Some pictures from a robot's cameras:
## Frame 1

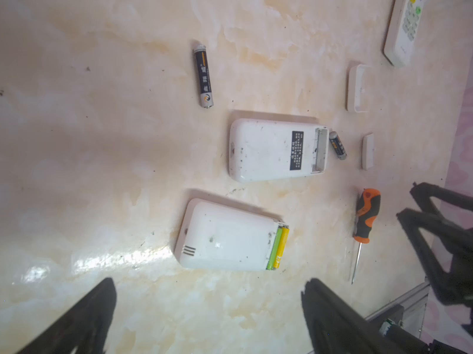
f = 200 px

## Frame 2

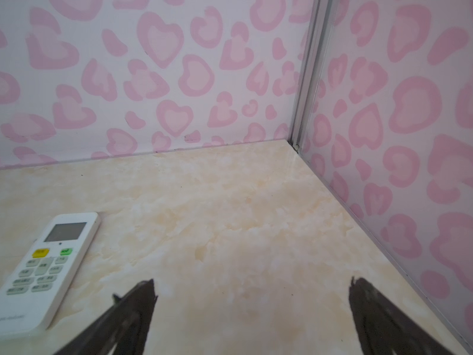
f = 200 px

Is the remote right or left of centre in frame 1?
right
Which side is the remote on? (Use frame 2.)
left
